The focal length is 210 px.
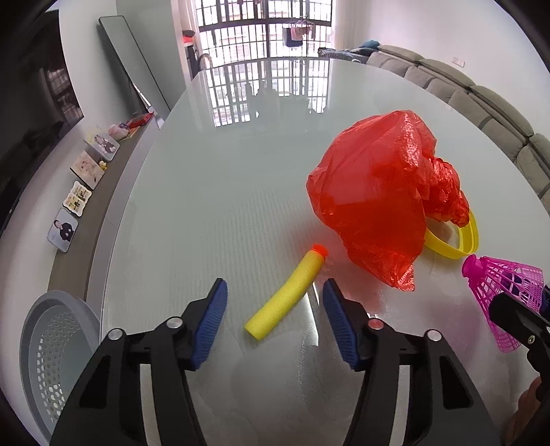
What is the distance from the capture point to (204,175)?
200 mm

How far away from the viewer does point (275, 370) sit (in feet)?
0.328

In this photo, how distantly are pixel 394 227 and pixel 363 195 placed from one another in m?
0.022

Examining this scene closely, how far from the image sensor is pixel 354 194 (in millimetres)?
91

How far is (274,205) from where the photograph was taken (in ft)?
0.563

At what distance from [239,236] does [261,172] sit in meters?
0.076

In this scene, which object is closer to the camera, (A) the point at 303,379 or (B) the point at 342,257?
(A) the point at 303,379

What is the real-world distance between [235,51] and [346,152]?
3877mm

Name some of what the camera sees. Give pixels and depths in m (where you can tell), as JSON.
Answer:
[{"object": "grey sofa", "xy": [481, 102]}, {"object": "glass table", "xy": [223, 171]}, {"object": "yellow foam dart", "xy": [285, 294], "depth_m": 0.115}, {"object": "crumpled red plastic bag", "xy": [378, 191], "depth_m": 0.081}, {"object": "grey perforated basket", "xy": [51, 343]}]

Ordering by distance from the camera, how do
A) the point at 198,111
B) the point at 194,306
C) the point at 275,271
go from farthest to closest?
the point at 198,111, the point at 275,271, the point at 194,306

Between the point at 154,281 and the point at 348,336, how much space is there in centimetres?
13.3

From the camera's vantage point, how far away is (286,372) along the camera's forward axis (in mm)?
99

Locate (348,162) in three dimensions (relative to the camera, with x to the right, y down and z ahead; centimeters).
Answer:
(3.3, -3.1, 8.9)

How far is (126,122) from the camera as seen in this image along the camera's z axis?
4.114 feet

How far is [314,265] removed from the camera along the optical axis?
12.5 cm

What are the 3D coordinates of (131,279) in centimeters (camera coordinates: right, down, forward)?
(-11.3, 3.9, 13.4)

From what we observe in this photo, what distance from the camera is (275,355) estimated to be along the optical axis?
0.346 ft

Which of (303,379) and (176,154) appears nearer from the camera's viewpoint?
(303,379)
